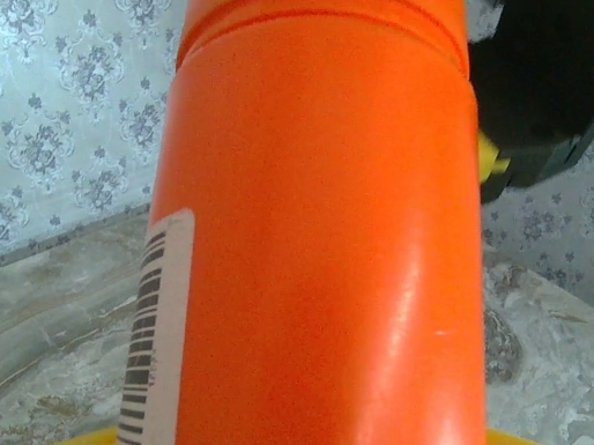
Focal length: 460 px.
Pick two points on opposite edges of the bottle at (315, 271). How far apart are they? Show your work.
Actual size ≈ 4.6 cm
Opposite edges: (141, 271), (480, 271)
Size in the image = 480 - 141 = 339 px
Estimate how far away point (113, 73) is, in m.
0.441
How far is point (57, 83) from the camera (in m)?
0.405
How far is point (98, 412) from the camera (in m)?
0.350
